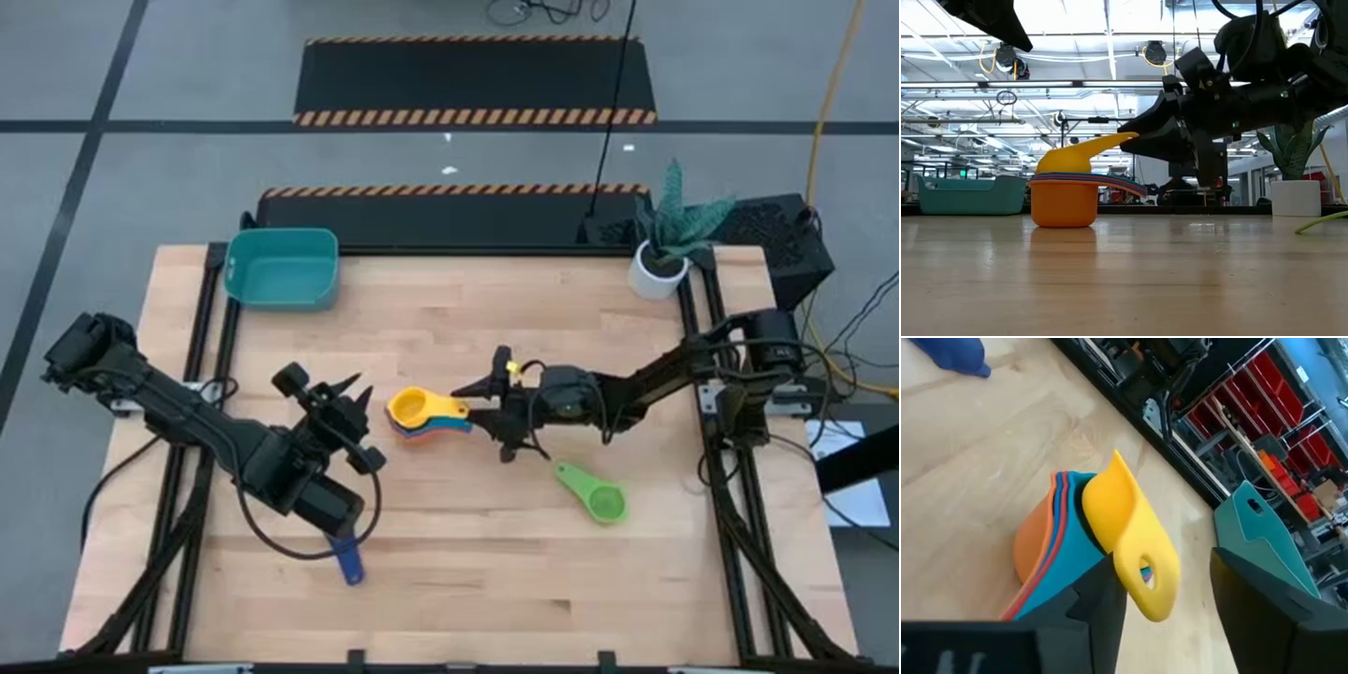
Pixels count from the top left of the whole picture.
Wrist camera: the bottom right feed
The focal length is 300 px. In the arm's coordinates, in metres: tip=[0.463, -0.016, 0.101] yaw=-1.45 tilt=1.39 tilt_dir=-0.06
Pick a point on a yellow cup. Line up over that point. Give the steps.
Yellow cup: at (1130, 540)
Where the gripper would land: (1160, 564)
Offset right in the picture ≈ -0.016 m
Offset up in the picture ≈ -0.001 m
Picture right, in the arm's axes = (cos(yaw), sin(yaw)) = (cos(-1.45), sin(-1.45)) = (0.121, -0.993)
Picture up, in the arm's axes = (-sin(yaw), cos(yaw)) = (0.993, 0.121)
Move = offset right × picture right + offset up × picture up = -0.016 × (0.121, -0.993) + (-0.001) × (0.993, 0.121) = (-0.003, 0.016) m
Goal = tip + move = (0.463, -0.016) + (-0.003, 0.016) = (0.460, 0.000) m
Distance to move = √((-0.003)² + 0.016²) = 0.016 m
Lined up to begin with (within 0.02 m)? 0.016 < 0.02, so yes
